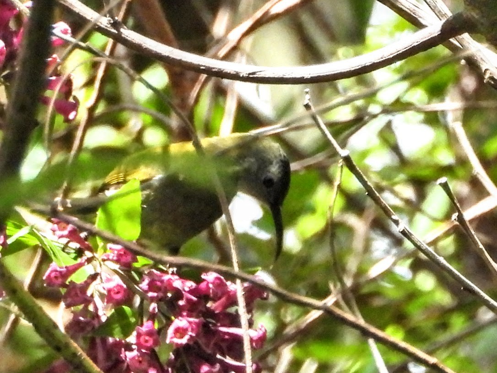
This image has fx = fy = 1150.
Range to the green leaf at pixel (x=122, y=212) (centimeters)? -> 34.8 cm.
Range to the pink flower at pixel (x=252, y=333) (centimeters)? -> 33.8 cm.
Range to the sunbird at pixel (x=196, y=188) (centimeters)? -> 44.3 cm.
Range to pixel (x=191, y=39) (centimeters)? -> 59.5 cm.
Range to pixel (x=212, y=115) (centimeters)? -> 54.8 cm.
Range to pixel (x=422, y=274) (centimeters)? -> 53.8 cm.
